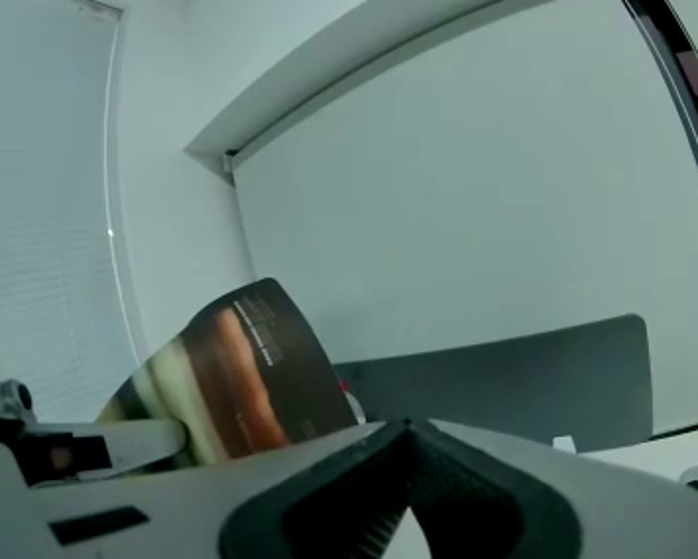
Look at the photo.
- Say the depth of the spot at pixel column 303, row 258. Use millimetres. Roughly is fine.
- 892 mm
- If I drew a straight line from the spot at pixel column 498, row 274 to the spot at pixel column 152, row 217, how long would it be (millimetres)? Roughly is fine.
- 977 mm
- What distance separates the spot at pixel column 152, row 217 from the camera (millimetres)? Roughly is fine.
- 843 mm
